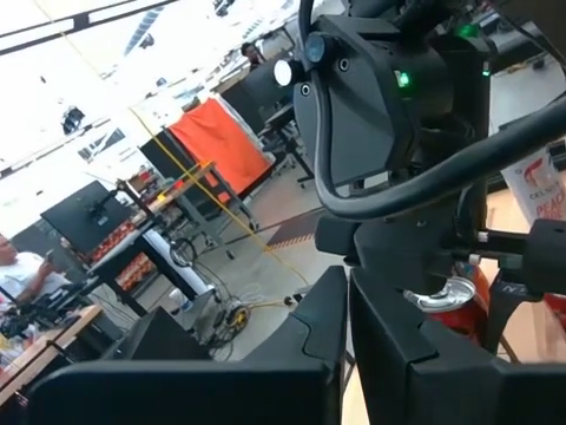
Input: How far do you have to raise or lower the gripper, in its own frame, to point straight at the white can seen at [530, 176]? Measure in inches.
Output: down by 2.2 inches
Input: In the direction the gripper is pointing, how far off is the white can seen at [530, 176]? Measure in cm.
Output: 34.6 centimetres
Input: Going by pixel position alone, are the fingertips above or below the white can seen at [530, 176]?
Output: below
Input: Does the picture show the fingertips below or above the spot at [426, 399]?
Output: above
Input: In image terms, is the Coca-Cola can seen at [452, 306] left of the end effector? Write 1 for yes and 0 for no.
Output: 0
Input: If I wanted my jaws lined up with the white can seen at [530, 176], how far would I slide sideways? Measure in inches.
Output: right by 9.8 inches
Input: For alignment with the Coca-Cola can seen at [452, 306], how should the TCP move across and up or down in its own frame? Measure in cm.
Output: right by 8.7 centimetres, down by 9.5 centimetres
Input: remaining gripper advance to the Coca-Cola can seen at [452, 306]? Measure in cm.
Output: 13.3 centimetres
